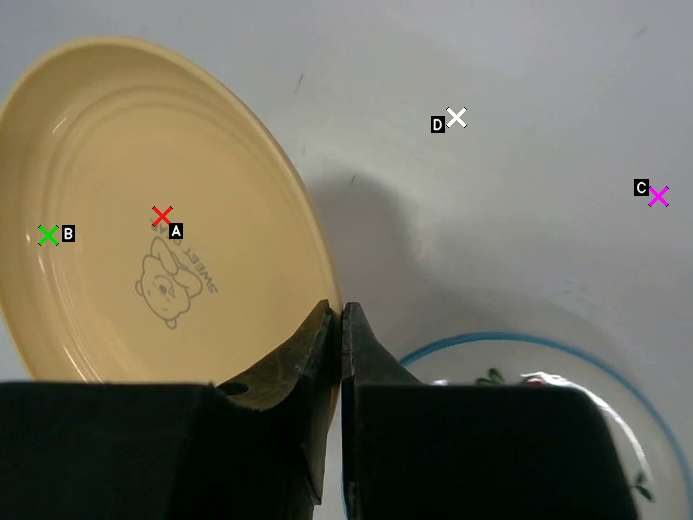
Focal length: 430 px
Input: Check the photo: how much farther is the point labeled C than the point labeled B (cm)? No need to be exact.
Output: 6 cm
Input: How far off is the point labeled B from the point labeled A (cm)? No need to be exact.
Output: 7 cm
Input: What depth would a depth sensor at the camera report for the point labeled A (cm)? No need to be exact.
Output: 19 cm
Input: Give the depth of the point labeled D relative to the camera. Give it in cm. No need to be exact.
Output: 29 cm
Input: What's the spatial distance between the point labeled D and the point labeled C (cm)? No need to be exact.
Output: 14 cm
